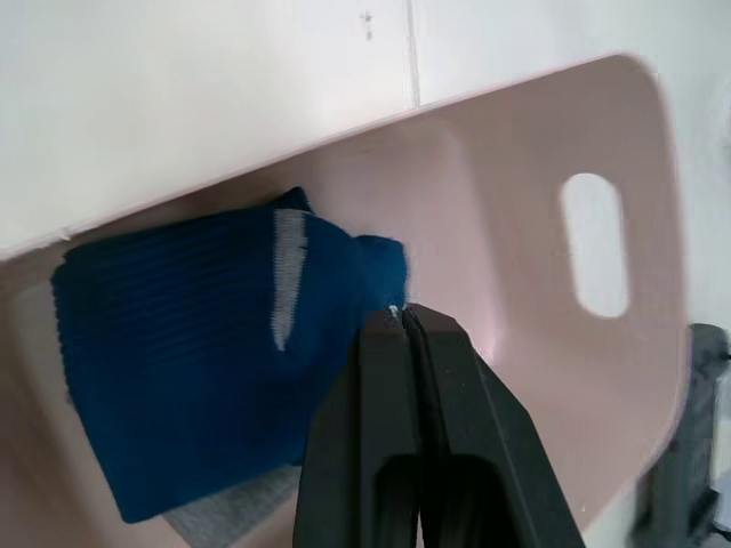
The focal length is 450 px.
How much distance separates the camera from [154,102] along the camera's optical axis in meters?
0.155

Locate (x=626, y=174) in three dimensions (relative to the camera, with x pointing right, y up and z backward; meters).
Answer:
(0.102, 0.039, -0.168)

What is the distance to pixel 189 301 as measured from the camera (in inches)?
5.06

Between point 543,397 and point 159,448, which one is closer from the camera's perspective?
point 159,448

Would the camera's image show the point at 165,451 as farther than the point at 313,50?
No

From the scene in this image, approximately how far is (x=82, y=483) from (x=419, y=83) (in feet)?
0.683

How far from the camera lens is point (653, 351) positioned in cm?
19.4

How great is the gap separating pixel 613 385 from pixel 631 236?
0.072 metres

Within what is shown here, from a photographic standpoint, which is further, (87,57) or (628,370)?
(628,370)

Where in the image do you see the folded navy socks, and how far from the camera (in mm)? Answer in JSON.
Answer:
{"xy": [206, 365], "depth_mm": 131}

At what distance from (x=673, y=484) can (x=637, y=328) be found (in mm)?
268

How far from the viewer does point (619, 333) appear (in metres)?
0.203

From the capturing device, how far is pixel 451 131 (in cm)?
20.7

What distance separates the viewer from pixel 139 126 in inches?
6.06

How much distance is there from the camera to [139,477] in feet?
0.431

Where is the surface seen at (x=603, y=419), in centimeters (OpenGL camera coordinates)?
(11.0, -6.6, -20.0)

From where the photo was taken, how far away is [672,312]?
0.185m
